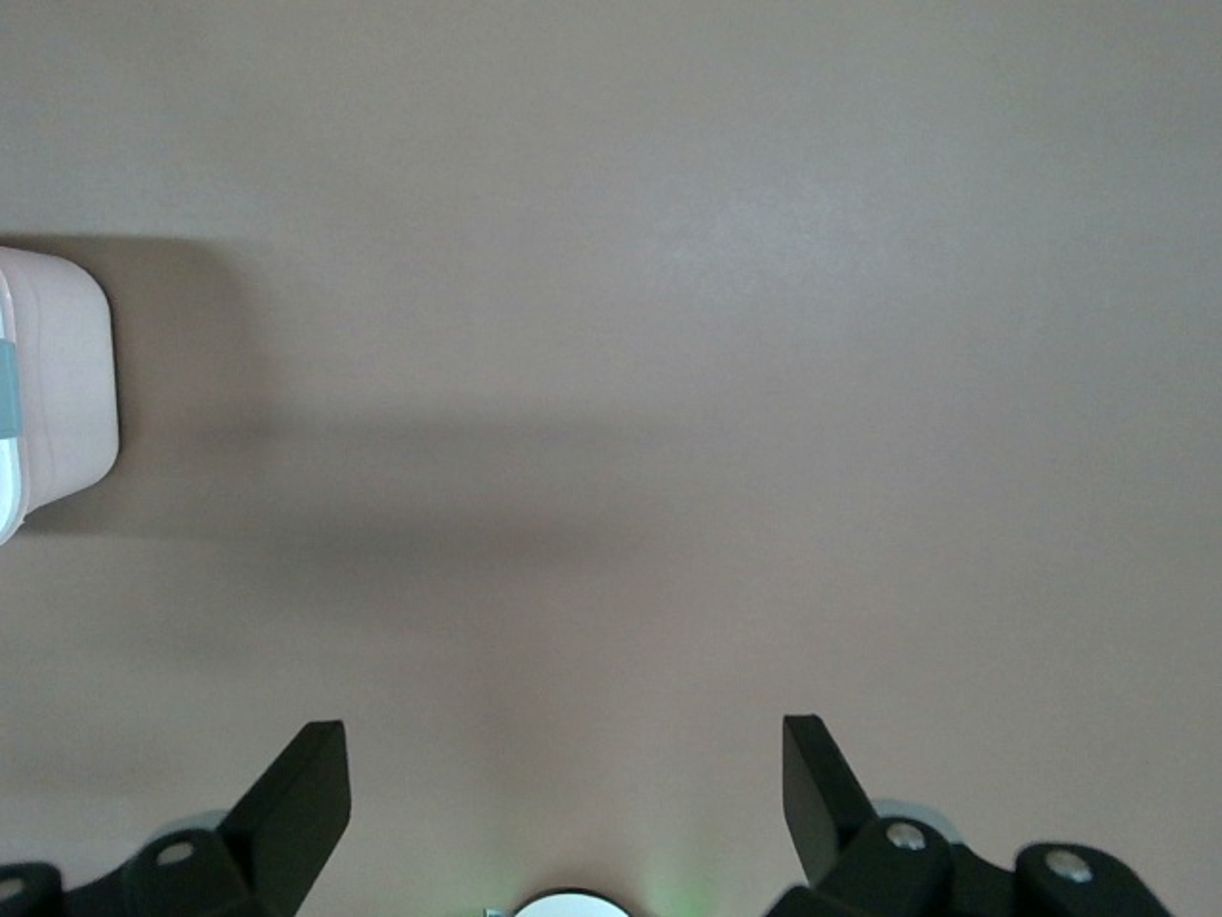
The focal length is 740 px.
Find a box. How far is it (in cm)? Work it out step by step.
Location: (60, 381)
Edges: (60, 258), (60, 497)
Size in the image = 497 − 258 = 239 px
True size ≈ 18.5 cm
Depth = focal length × true size ÷ size in the image = 740 × 18.5 ÷ 239 = 57.3 cm
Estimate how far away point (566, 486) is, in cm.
63.2
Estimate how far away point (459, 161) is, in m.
0.583
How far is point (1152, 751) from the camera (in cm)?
65.0
